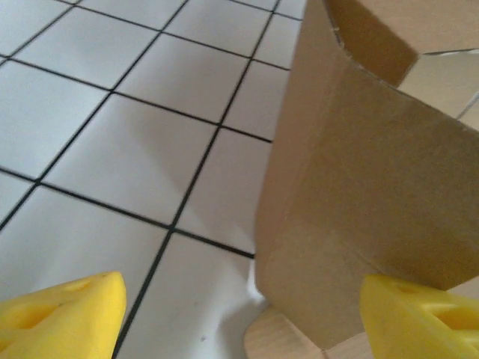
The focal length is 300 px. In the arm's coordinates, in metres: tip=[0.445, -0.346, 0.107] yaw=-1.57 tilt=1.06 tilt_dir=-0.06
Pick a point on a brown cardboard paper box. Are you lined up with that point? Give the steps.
Brown cardboard paper box: at (371, 188)
Where the gripper would land, going straight down: (223, 330)
Error right in the image ≈ 0.027 m
Error up in the image ≈ 0.015 m
Image right, in the arm's axes = (cos(yaw), sin(yaw)) = (cos(-1.57), sin(-1.57)) = (0.001, -1.000)
Image up, in the arm's axes = (-sin(yaw), cos(yaw)) = (1.000, 0.001)
Move = error right × image right + error up × image up = 0.027 × (0.001, -1.000) + 0.015 × (1.000, 0.001) = (0.015, -0.027) m
Target = tip + move = (0.445, -0.346) + (0.015, -0.027) = (0.460, -0.373) m
Distance to move = √(0.015² + (-0.027)²) = 0.031 m
Lined up (within 0.02 m)? 0.031 ≥ 0.02, so no
